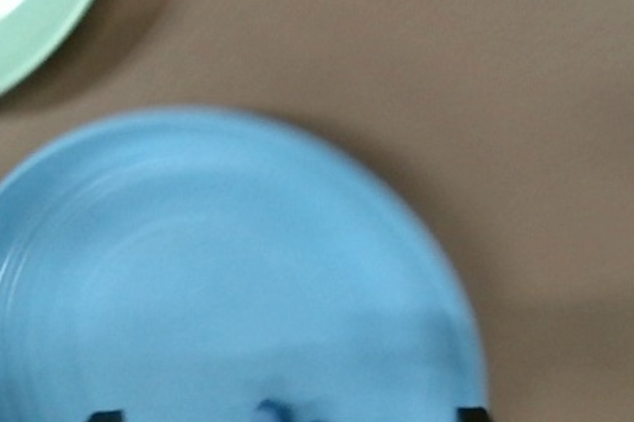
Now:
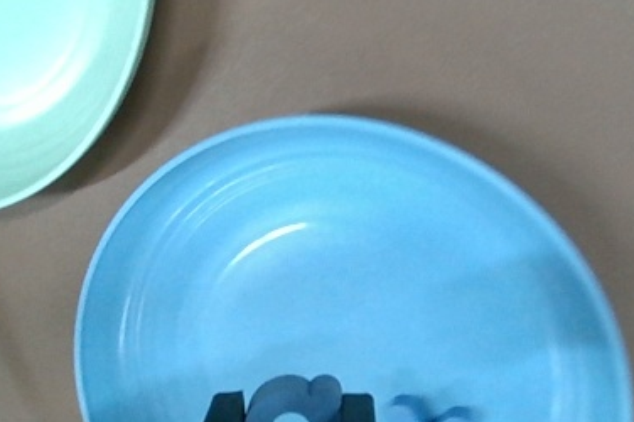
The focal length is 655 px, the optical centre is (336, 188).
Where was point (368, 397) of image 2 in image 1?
on the gripper
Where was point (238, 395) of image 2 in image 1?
on the gripper
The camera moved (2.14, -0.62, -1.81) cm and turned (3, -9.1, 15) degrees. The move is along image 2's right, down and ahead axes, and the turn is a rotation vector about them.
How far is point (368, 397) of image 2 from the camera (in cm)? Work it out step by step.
In image 1: it moves with the camera, so can't triangulate
Depth ~ 15.1 cm
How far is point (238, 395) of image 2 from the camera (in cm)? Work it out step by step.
In image 1: it moves with the camera, so can't triangulate
Depth ~ 15.4 cm
